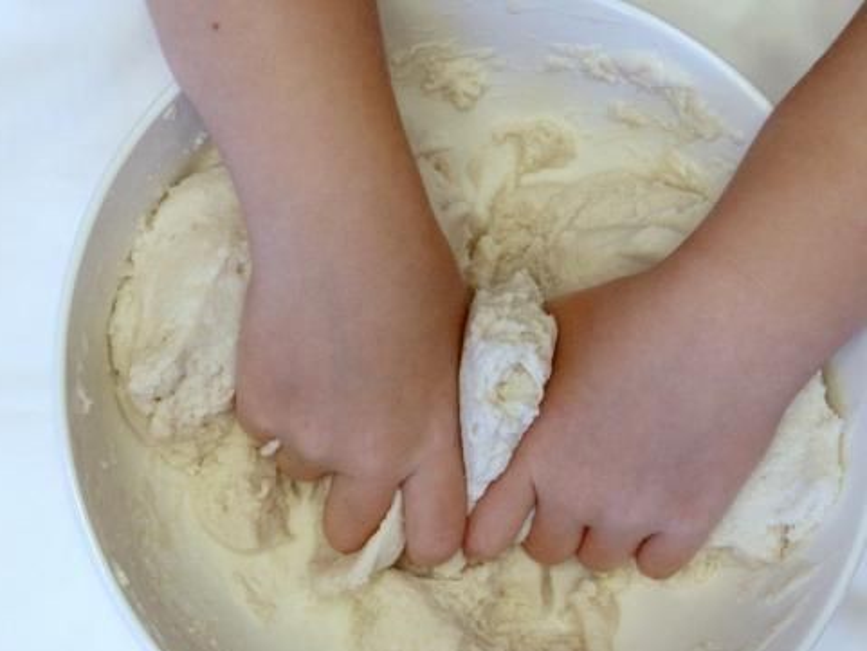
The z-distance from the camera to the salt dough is 550 mm.
